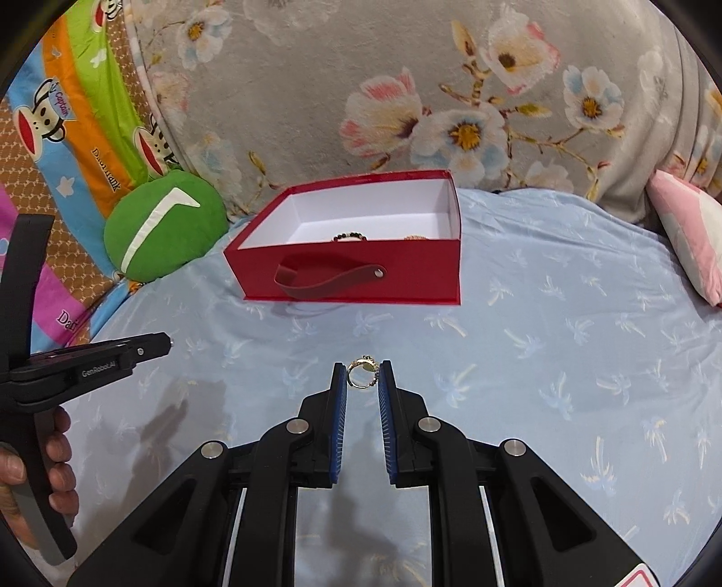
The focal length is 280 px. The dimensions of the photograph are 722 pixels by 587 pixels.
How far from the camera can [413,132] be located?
0.489m

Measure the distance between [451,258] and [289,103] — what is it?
1.555 feet

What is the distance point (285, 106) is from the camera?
1.531 feet

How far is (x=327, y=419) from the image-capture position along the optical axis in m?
0.084

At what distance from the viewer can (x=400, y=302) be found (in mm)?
354

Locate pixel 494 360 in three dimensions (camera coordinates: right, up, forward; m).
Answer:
(0.134, -0.057, 0.260)

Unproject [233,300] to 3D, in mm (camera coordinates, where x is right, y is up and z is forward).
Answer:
(-211, 4, 422)

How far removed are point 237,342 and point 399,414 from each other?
311 millimetres

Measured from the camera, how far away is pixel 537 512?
4.1 cm

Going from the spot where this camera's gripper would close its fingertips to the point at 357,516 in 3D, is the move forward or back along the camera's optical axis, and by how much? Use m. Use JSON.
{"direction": "forward", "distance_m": 0.035}

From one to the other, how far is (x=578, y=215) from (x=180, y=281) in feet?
2.850

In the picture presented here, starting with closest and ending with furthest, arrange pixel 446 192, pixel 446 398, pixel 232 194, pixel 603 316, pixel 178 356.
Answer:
pixel 446 398
pixel 603 316
pixel 178 356
pixel 446 192
pixel 232 194

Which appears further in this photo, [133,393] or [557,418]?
[133,393]

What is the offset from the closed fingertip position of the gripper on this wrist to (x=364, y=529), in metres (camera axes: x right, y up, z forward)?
(0.000, -0.127, 0.025)

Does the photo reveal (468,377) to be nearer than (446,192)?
Yes

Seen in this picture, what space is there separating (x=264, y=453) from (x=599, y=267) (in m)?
0.521

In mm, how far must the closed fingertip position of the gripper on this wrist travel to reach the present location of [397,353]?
165

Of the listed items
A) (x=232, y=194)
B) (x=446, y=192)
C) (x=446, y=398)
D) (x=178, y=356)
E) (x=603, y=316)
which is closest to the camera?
(x=446, y=398)

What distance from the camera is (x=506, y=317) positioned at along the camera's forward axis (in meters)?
0.303

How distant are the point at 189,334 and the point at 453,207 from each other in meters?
0.457

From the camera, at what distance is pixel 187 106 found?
456mm

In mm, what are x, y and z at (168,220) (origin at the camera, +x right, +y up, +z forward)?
(-494, 211, 564)

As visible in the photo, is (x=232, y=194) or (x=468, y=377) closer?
(x=468, y=377)

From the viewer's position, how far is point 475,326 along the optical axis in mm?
301

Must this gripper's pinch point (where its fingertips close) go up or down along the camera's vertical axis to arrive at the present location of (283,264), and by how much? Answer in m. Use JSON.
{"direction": "up", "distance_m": 0.088}

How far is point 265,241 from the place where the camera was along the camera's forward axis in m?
0.468

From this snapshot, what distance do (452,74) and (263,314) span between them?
542 millimetres
